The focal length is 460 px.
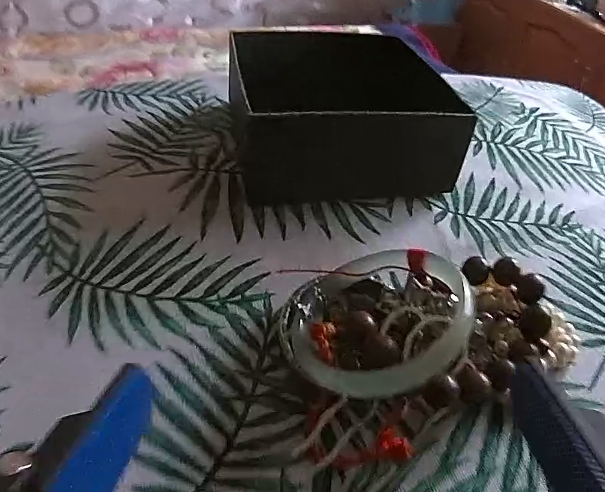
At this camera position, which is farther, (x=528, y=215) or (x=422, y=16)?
(x=422, y=16)

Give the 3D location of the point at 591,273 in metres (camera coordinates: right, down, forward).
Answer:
(0.171, 0.017, 0.236)

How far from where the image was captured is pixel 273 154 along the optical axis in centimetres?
22.9

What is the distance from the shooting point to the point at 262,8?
193.4cm

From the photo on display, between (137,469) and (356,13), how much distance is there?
2.27m

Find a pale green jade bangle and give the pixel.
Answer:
(378, 380)

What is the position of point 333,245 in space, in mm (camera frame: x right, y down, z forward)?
(16, 0, 235)

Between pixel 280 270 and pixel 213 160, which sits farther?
pixel 213 160

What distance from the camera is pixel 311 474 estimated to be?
0.494 feet

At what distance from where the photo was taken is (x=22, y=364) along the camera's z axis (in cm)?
16.7

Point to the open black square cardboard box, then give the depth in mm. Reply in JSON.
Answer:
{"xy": [348, 125], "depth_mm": 225}

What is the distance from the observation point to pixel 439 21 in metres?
1.72

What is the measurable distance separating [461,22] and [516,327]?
1.97m

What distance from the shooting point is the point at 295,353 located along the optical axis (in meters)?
0.17

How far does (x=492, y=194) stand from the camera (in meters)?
0.28

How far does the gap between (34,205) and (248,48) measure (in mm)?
176

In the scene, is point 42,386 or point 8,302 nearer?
point 42,386

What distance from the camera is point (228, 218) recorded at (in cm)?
24.3

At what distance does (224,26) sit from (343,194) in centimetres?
199.1

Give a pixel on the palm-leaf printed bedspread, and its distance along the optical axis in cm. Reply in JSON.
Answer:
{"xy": [48, 252], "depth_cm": 21.3}
